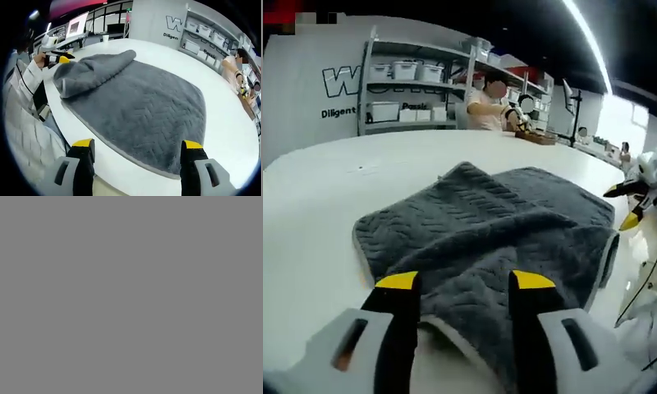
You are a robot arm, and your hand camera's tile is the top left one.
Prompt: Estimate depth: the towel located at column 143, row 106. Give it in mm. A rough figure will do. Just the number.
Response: 190

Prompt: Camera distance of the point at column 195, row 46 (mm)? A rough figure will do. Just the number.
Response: 1436

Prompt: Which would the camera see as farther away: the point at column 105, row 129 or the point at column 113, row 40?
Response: point at column 113, row 40

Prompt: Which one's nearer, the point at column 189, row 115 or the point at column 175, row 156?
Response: point at column 175, row 156

